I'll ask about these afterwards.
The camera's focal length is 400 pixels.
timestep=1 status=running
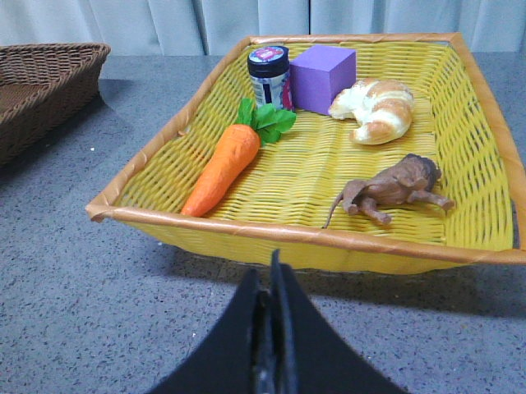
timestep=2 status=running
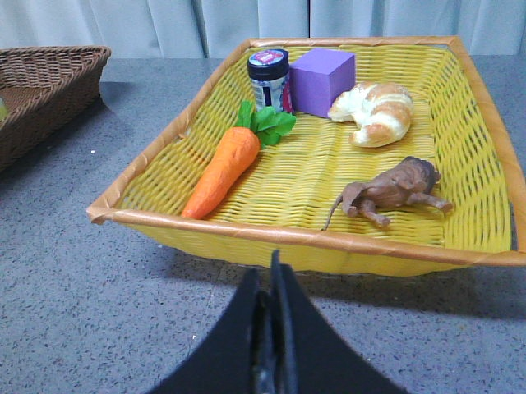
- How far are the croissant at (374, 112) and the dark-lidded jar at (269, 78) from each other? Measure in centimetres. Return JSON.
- {"value_cm": 12.1}
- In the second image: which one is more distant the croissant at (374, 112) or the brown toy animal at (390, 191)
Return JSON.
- {"value": "croissant"}
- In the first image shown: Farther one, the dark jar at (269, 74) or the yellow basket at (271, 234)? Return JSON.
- {"value": "dark jar"}
